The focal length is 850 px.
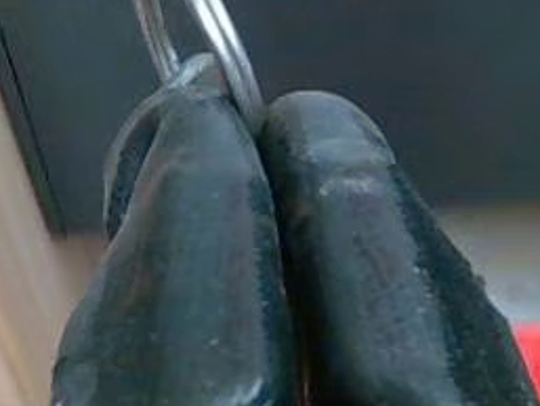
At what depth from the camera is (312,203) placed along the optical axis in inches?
2.74

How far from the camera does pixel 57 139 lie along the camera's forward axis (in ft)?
2.99

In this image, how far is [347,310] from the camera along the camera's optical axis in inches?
2.45

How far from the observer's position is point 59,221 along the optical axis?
98.2 cm

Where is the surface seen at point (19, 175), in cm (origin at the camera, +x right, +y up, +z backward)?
(-27.5, 3.0, -91.5)

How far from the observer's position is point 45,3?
2.668ft

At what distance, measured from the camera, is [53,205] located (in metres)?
0.97

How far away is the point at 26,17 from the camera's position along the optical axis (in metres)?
0.82

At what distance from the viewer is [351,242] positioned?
6.5 cm

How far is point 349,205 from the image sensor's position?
0.223 ft
